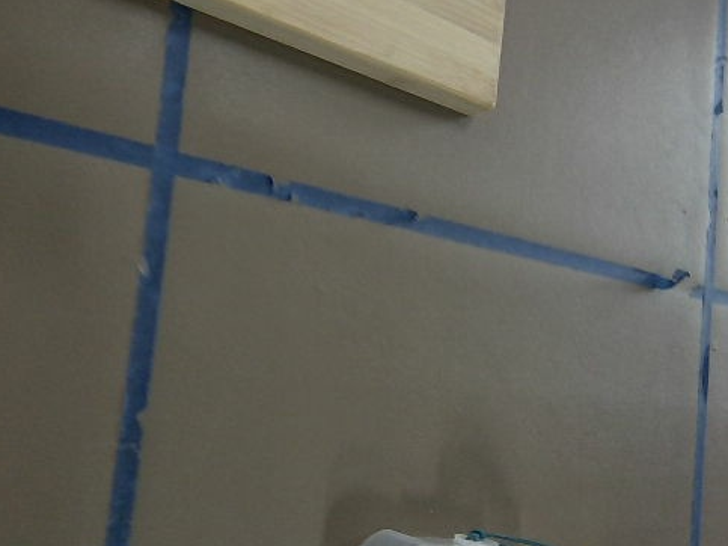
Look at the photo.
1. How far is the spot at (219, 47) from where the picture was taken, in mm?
The estimated depth of the spot at (219, 47) from the camera is 305 mm.
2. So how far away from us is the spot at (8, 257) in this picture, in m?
In camera coordinates, the spot at (8, 257) has a depth of 0.257 m.
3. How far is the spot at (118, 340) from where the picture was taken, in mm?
From the lens, the spot at (118, 340) is about 279 mm away.
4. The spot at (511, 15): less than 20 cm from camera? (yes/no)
no
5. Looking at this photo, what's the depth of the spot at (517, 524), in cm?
Looking through the camera, the spot at (517, 524) is about 39.9 cm away.
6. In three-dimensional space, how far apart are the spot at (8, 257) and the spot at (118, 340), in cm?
As the crow flies, the spot at (8, 257) to the spot at (118, 340) is 5.2 cm.
